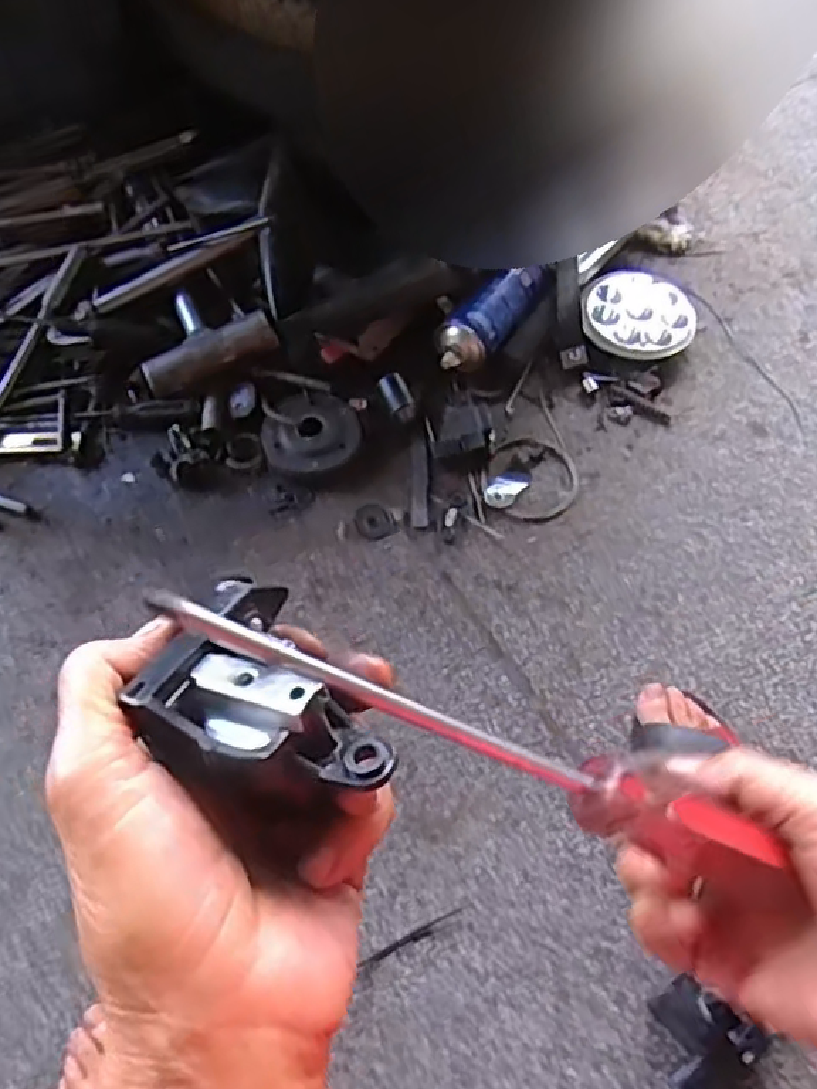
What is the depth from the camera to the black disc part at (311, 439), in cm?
88.2
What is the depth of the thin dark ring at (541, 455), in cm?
88.6
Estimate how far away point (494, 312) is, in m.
0.910
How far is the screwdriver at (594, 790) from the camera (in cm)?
24.4
